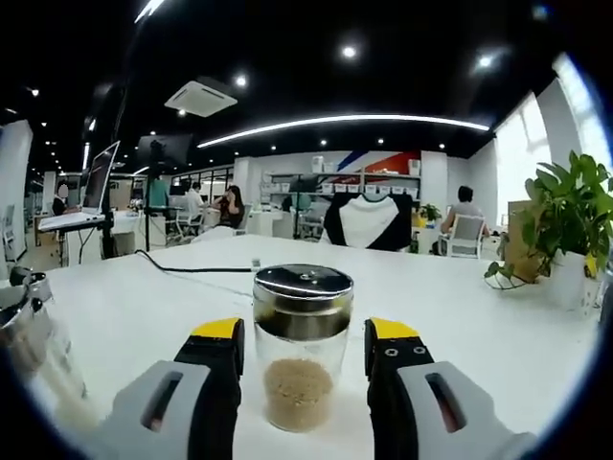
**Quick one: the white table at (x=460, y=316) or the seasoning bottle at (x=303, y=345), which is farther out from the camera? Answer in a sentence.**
I'd go with the white table.

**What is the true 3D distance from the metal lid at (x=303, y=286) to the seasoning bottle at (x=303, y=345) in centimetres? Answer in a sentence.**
It's about 2.9 cm.

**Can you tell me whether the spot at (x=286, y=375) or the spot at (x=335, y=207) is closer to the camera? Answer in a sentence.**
The spot at (x=286, y=375) sits closer.

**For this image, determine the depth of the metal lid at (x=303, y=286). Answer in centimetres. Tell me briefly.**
Somewhere near 9.4 cm.

